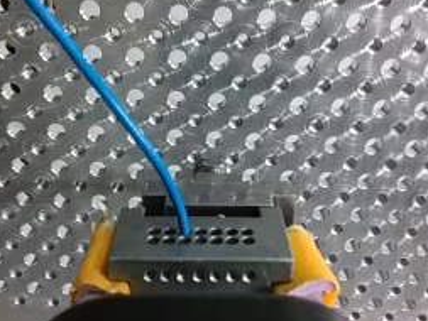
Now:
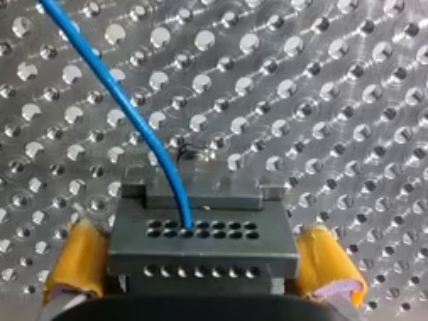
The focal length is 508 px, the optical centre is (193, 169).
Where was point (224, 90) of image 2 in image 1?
[238, 107]
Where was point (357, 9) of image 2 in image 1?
[365, 28]
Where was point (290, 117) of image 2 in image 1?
[302, 132]
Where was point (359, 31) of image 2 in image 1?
[367, 49]
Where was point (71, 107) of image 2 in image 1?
[94, 126]
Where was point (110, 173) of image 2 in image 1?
[130, 188]
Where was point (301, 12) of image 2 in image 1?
[311, 32]
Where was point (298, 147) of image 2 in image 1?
[311, 161]
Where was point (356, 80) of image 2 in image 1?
[365, 95]
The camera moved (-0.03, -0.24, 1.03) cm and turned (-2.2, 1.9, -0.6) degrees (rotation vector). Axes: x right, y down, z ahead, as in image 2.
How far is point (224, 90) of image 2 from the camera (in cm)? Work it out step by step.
In image 1: (238, 107)
Lens distortion: small
Without the rotation = (238, 107) rotated by (2.2, -1.9, 0.6) degrees = (222, 88)
Parallax in x = 222 - 224 = -2 px, too small to triangulate
Depth ≈ 24.0 cm
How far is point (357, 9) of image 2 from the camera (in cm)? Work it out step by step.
In image 1: (365, 28)
Lens distortion: small
Without the rotation = (365, 28) rotated by (2.2, -1.9, 0.6) degrees = (350, 10)
Parallax in x = 350 - 357 = -7 px, too small to triangulate
Depth ≈ 22.3 cm
